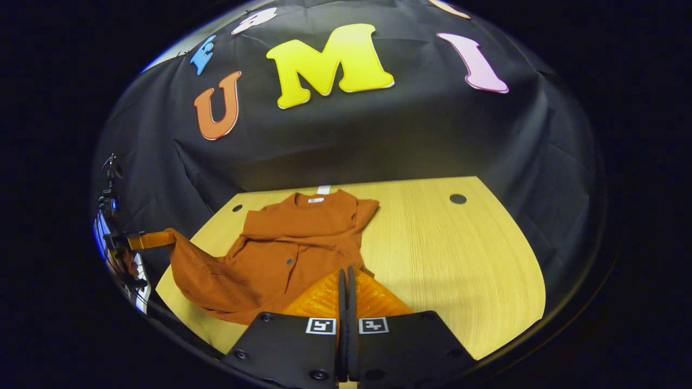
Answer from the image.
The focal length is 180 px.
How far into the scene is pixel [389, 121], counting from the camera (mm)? roughly 441 mm
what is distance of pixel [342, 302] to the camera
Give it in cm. roughly 8.8 cm
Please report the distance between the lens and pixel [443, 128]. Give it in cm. roughly 42.7 cm
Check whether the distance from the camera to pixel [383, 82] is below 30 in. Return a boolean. true
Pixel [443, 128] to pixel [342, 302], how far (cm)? roughly 54.8 cm
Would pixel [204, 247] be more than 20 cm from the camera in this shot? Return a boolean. true
